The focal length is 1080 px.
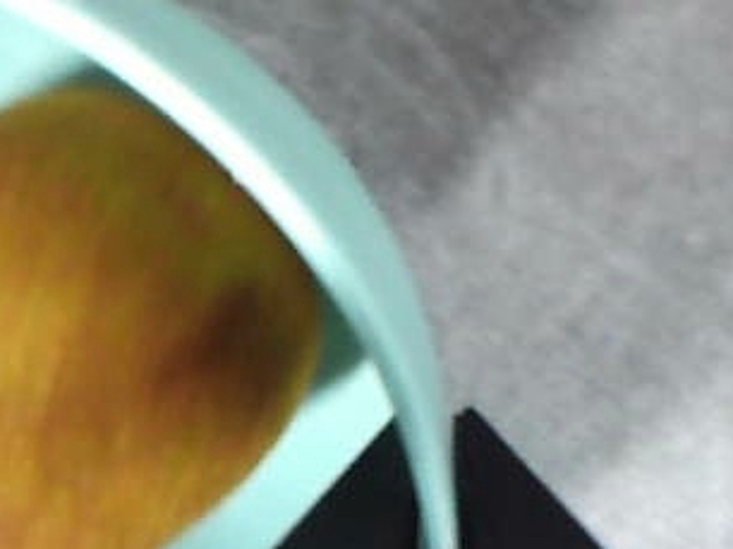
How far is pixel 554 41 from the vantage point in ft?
0.422

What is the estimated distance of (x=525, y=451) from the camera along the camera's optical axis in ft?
0.500

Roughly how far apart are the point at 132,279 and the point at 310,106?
0.039m

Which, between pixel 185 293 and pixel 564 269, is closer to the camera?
pixel 185 293

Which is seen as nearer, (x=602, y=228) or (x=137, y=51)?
(x=137, y=51)

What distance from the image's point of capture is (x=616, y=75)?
0.421ft

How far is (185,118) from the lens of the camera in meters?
0.085

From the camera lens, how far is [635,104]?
12.9cm

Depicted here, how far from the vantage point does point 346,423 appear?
147mm

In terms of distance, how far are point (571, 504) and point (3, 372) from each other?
83 millimetres

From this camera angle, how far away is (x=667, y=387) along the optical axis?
0.143 meters

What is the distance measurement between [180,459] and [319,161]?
0.112ft

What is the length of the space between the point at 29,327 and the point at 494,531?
0.156 ft

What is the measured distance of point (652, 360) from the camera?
142 millimetres

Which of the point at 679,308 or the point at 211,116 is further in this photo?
the point at 679,308

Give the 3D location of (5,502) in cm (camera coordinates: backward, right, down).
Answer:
(-10.5, -3.3, 2.1)

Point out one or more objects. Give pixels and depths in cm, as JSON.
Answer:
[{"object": "orange-brown fruit", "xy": [8, 360], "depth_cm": 10.5}, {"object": "mint-teal bowl", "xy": [245, 121], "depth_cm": 9.2}]

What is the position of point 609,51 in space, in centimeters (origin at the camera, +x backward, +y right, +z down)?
(-12.7, 2.9, -2.7)
